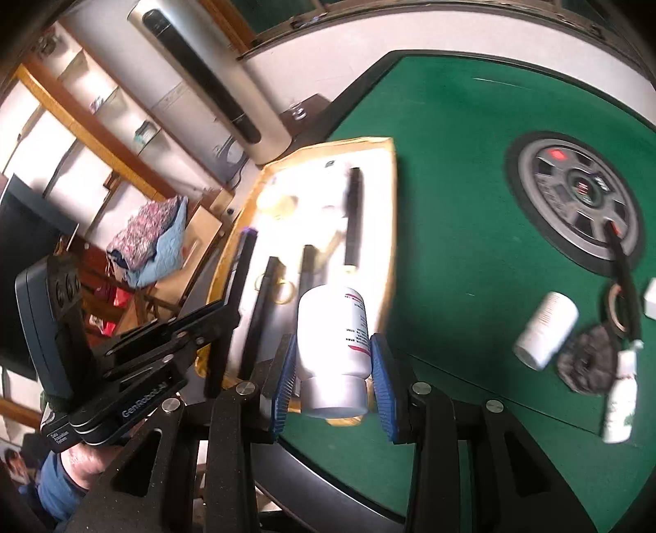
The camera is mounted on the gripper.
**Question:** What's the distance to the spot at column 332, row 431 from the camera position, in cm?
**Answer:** I'd say 17.2 cm.

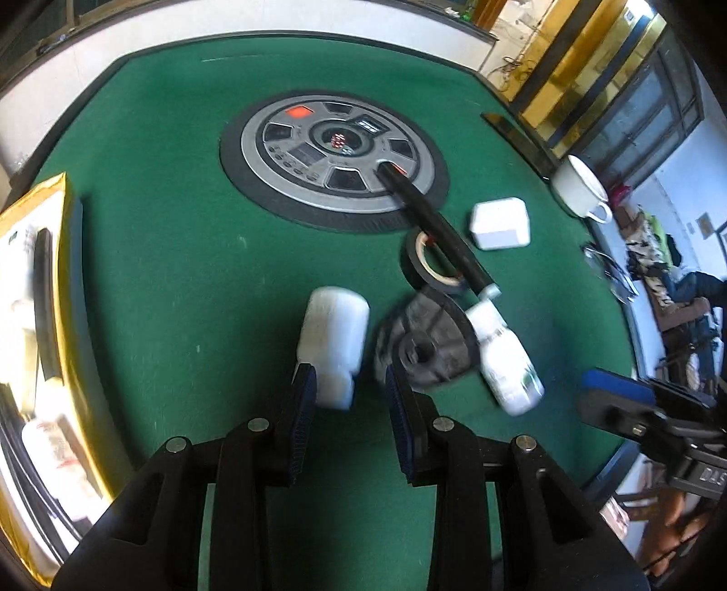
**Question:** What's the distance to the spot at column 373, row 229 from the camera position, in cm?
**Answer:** I'd say 19.9 cm.

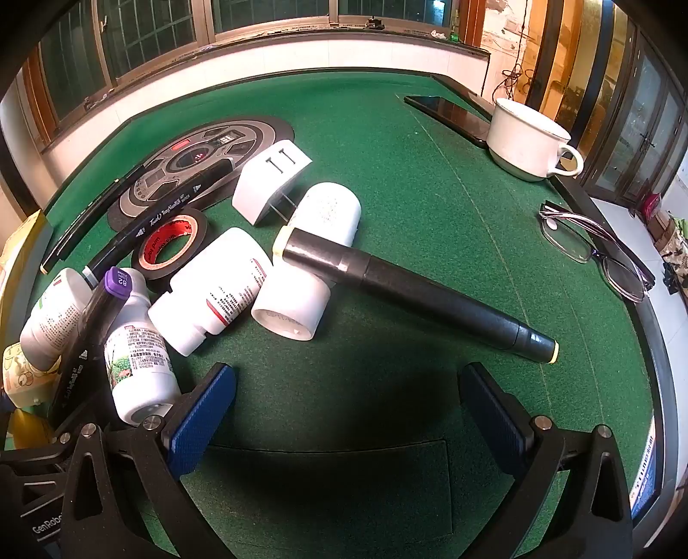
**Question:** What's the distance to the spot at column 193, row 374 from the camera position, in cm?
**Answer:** I'd say 12.2 cm.

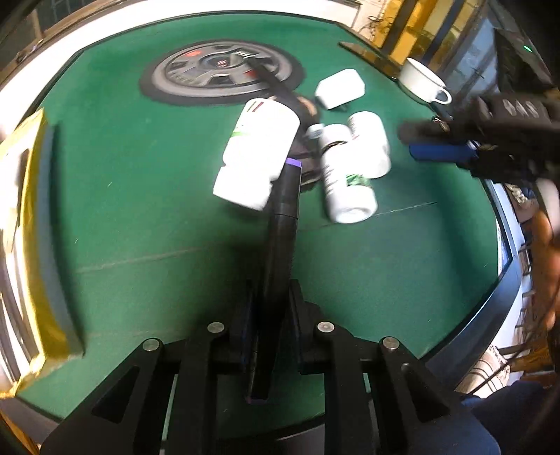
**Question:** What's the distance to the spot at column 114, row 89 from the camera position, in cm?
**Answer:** I'd say 18.8 cm.

